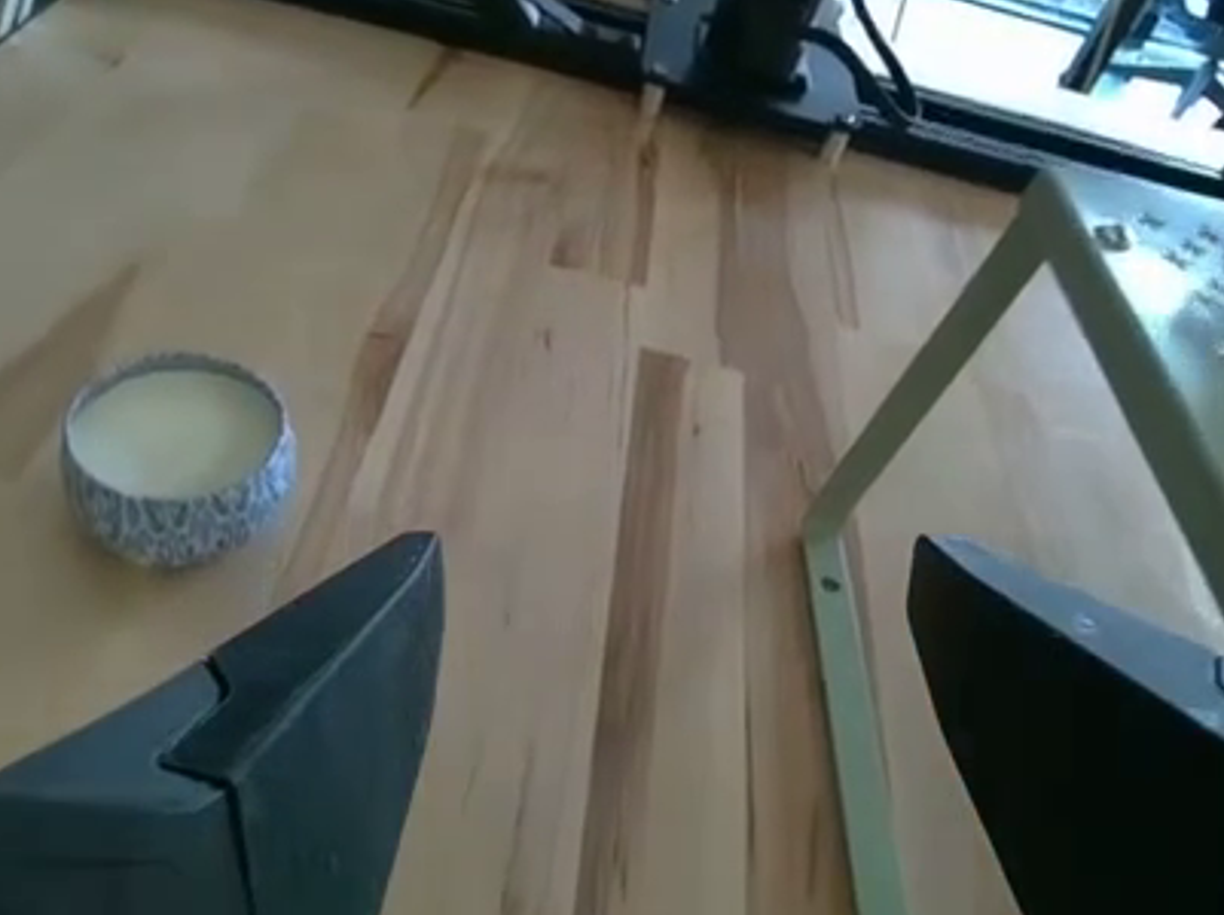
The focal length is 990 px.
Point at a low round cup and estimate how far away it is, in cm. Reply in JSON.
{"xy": [160, 532], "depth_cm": 26.2}
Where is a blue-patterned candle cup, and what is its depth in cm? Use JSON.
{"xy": [178, 449], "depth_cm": 27.8}
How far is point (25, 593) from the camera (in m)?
0.266
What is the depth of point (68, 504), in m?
0.288
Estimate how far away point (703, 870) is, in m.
0.255
